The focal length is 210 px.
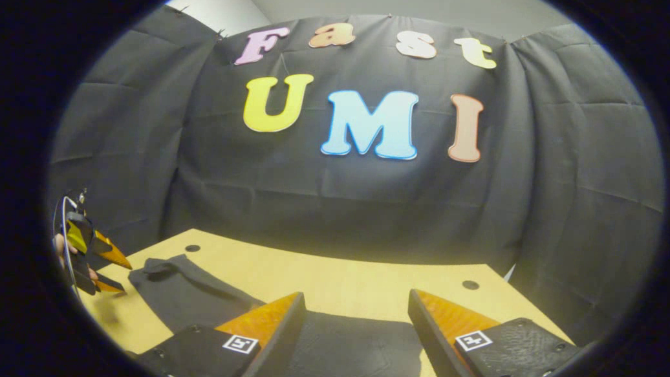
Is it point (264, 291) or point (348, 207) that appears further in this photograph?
point (348, 207)

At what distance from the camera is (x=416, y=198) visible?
0.74m

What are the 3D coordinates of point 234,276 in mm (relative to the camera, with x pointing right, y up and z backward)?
(-264, -247, -439)

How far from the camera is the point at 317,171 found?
0.79 m

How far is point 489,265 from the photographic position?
2.234 feet

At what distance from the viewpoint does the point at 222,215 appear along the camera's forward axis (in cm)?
88.0

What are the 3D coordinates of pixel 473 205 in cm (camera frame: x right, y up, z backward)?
(55.7, -7.1, -70.0)

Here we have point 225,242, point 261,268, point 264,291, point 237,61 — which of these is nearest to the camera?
point 264,291

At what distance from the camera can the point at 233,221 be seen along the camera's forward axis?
87.0 centimetres

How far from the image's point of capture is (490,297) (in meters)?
0.35

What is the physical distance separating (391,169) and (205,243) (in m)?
0.75

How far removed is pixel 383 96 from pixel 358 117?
14.6 cm

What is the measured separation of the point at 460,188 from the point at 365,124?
0.47 metres

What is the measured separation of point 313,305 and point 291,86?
90.8 cm

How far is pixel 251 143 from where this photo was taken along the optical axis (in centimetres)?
83.8

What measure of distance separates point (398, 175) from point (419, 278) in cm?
42.0

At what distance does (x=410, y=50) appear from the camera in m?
0.71

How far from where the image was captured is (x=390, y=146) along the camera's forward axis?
736 mm

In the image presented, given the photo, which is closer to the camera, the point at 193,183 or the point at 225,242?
the point at 225,242

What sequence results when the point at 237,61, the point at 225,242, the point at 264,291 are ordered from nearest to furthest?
the point at 264,291, the point at 225,242, the point at 237,61

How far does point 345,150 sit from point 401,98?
33.4cm

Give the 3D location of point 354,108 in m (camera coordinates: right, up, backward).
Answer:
(0.070, 0.359, -0.755)

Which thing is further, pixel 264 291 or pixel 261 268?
pixel 261 268
